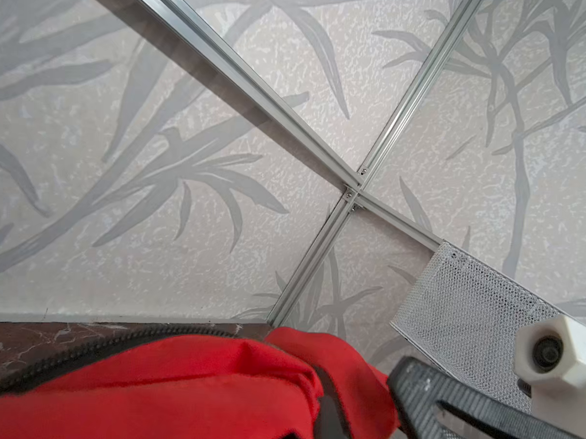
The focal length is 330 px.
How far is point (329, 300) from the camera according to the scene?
794 mm

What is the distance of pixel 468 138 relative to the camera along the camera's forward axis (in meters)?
0.703

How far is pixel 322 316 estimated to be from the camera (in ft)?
2.608

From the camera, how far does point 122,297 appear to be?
0.535 m

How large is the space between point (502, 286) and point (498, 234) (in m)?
0.109

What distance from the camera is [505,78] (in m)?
0.689

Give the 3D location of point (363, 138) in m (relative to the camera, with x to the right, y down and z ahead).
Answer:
(0.165, -0.174, 0.756)

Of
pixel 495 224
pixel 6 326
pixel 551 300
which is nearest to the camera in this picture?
pixel 6 326

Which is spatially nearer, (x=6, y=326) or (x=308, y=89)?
(x=6, y=326)

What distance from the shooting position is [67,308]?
0.480 meters

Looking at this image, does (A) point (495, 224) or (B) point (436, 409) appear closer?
(B) point (436, 409)

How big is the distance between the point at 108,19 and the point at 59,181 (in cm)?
18.1

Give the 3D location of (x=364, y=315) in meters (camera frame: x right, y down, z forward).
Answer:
(0.165, 0.207, 0.738)

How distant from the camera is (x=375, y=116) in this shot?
748 mm

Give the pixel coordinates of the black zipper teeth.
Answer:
(100, 346)

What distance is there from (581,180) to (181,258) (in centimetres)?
73.5

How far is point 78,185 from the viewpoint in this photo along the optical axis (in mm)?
421

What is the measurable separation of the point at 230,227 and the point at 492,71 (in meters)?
0.651
